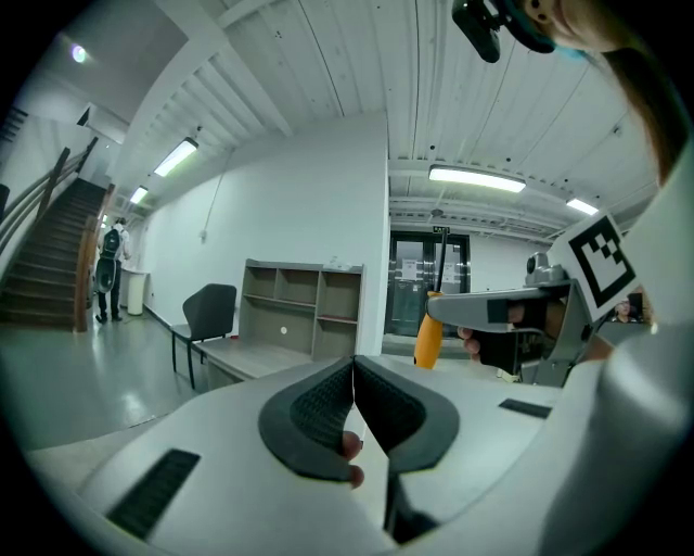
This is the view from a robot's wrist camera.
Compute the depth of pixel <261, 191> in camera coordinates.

Pixel <261, 191> sits about 133 cm away.

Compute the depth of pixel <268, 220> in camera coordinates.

Pixel <268, 220> sits about 126 cm away.

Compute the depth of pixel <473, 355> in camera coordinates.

Pixel <473, 355> sits about 16 cm away.

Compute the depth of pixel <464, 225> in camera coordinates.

Pixel <464, 225> sits about 294 cm away.

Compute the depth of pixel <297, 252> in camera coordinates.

Pixel <297, 252> sits about 115 cm away.

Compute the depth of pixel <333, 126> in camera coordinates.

Pixel <333, 126> sits about 125 cm away.

